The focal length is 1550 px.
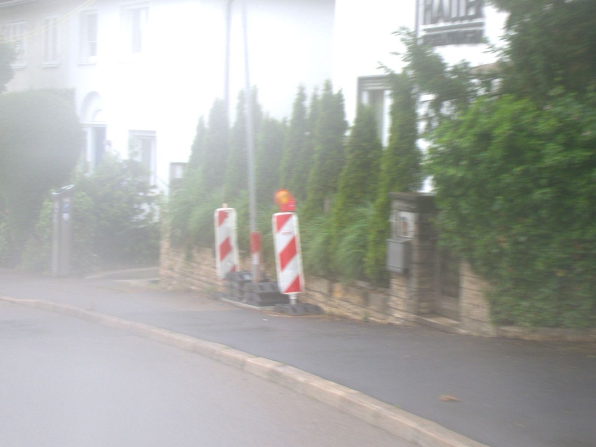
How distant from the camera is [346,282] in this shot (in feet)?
62.9

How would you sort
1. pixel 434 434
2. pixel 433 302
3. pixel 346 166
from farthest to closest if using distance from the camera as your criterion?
pixel 346 166 > pixel 433 302 > pixel 434 434

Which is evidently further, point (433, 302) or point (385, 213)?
point (385, 213)

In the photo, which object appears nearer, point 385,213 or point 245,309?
point 385,213

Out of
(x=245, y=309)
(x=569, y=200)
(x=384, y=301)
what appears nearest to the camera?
(x=569, y=200)

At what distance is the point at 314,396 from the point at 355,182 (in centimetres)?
766

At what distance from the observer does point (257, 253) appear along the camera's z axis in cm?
2199

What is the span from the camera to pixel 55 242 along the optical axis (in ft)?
101

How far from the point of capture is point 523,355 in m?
15.1

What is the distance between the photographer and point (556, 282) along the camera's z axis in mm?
14635

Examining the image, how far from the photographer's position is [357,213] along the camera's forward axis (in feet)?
61.7

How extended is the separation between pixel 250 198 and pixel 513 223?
28.8 feet

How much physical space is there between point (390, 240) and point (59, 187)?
15718 millimetres

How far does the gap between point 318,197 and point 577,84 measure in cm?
655

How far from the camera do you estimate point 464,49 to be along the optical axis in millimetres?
22503

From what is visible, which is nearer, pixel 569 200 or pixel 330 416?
pixel 330 416

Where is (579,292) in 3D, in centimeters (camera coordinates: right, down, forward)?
(262, 64, 1457)

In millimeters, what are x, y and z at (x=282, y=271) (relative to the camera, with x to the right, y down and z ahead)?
(-210, 661, 21470)

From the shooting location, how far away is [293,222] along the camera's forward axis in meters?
19.9

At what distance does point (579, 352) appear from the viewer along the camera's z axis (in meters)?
14.7

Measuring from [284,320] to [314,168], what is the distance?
7.62ft

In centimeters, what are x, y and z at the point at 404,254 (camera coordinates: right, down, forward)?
(120, 34, 1751)

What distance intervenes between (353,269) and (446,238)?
205cm
